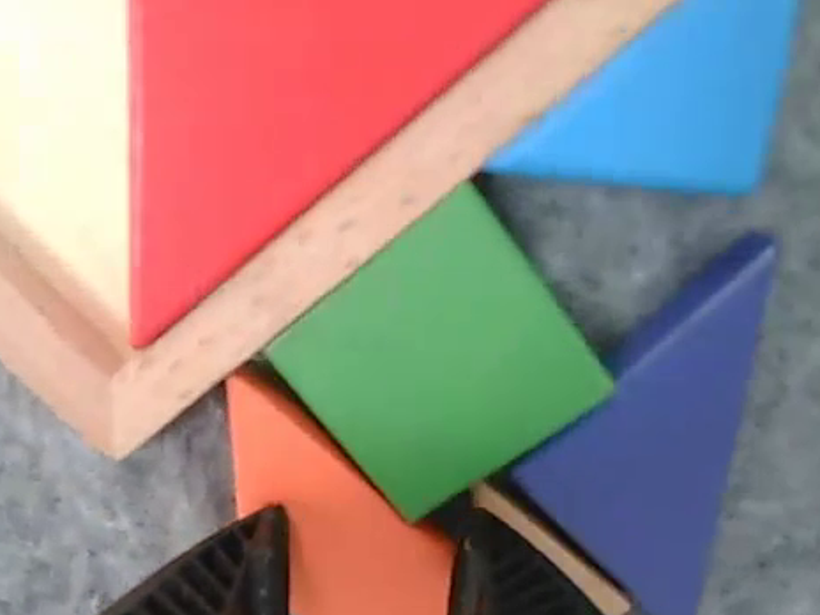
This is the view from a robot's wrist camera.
Of the dark blue triangle at (658, 463) and the light blue triangle at (667, 99), which has the smaller depth? Use a full sentence. -> Out of the dark blue triangle at (658, 463) and the light blue triangle at (667, 99), closest to the camera is the light blue triangle.
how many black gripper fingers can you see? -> Two
What does the green square at (439, 356) measure across? I need it in centimeters. Use a full sentence. -> The physical width of the green square at (439, 356) comes out to 3.5 cm.
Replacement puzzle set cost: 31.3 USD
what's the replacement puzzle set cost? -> The replacement puzzle set costs 31.3 USD.
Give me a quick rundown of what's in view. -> Several flat coloured pieces, like tangram shapes, lie on and around a light wooden tray on a mottled grey surface. A red piece sits in the tray, with green, light blue, dark blue and orange pieces outside it. Black ribbed gripper fingers are at the bottom edge, by the orange piece.
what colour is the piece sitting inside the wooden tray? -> Red
